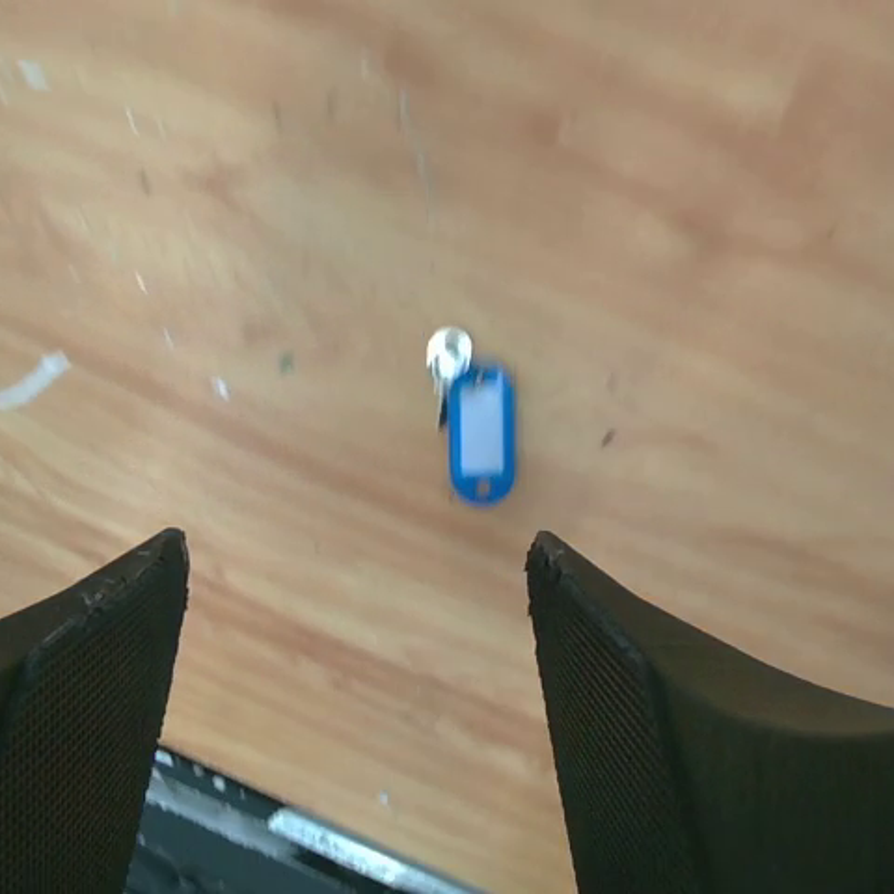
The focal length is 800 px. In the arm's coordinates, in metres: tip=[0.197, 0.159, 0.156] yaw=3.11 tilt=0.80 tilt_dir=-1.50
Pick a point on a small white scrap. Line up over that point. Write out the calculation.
Small white scrap: pixel (8, 399)
Going straight down, the gripper lands at: (411, 470)
Gap right in the image ≈ -0.149 m
Gap up in the image ≈ 0.025 m
Image right, in the arm's axes = (cos(yaw), sin(yaw)) = (cos(3.11), sin(3.11)) = (-1.000, 0.032)
Image up, in the arm's axes = (-sin(yaw), cos(yaw)) = (-0.032, -1.000)
Move = gap right * image right + gap up * image up = -0.149 * (-1.000, 0.032) + 0.025 * (-0.032, -1.000) = (0.148, -0.030) m
New position = tip + move = (0.197, 0.159) + (0.148, -0.030) = (0.345, 0.129) m
Length of the move = sqrt(0.148^2 + (-0.030)^2) = 0.151 m
Lined up already (within 0.02 m)? 0.151 >= 0.02, so no
